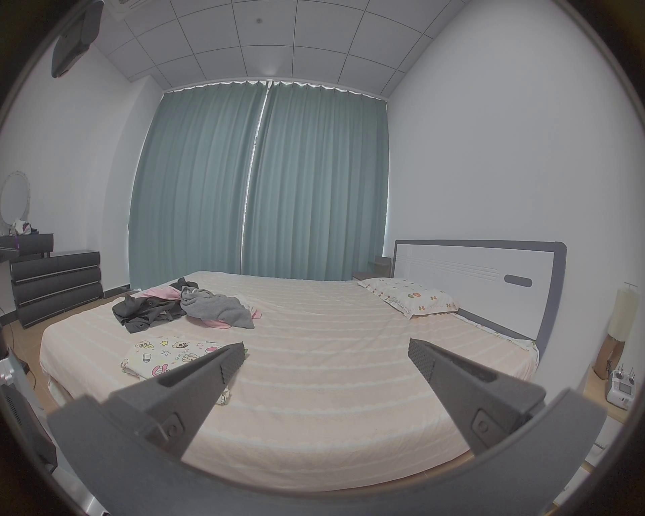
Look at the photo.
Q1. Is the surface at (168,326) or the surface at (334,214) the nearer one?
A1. the surface at (168,326)

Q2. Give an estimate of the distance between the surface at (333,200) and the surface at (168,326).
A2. approx. 1.82 metres

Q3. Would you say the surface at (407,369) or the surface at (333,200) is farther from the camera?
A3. the surface at (333,200)

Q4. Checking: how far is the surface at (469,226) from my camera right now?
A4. approx. 0.87 metres

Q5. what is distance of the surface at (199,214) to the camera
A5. approx. 1.67 metres

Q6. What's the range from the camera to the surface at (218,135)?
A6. approx. 1.60 metres

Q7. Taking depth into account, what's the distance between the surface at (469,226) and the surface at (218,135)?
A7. approx. 2.60 metres

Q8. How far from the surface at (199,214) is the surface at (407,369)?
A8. approx. 2.21 metres

